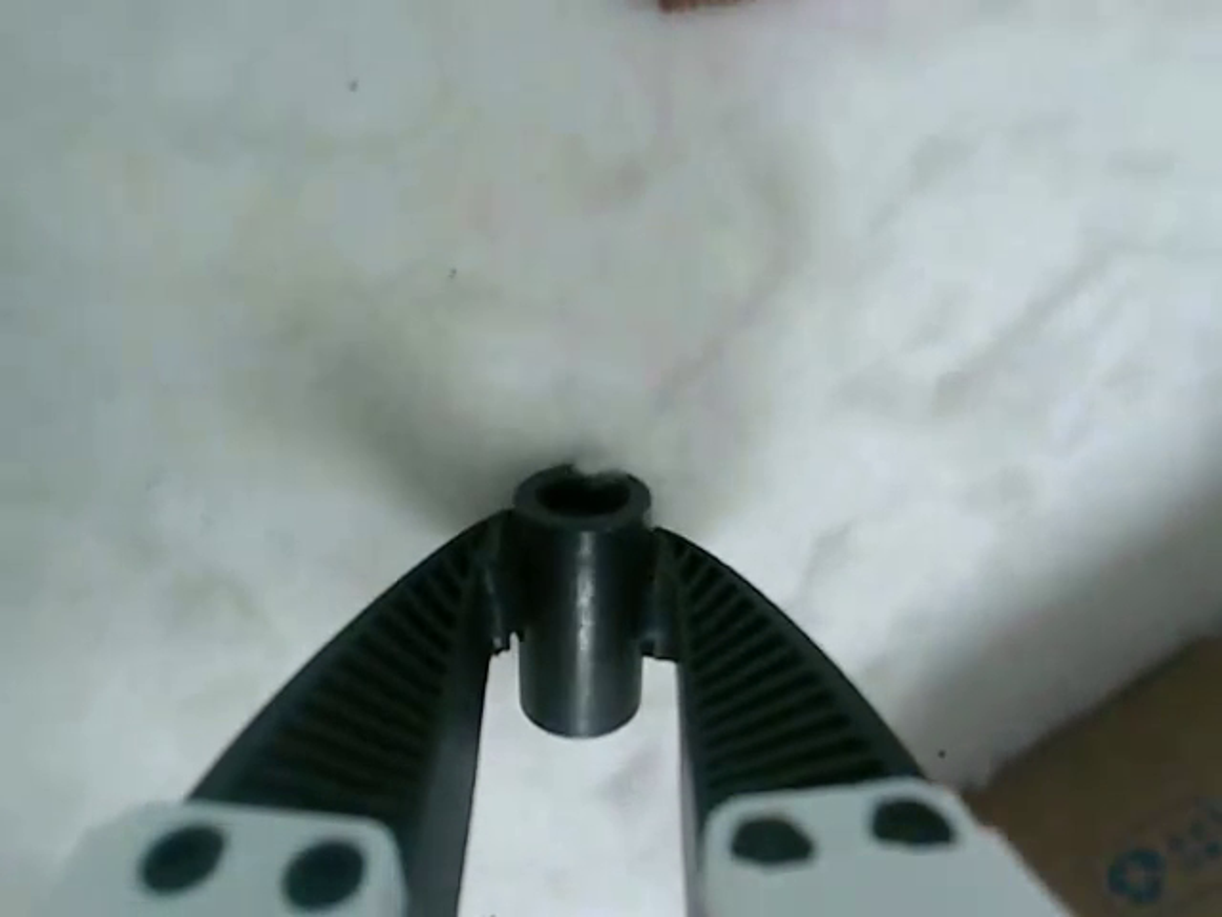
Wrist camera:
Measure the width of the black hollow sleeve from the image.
In reality, the black hollow sleeve is 0.8 in wide.
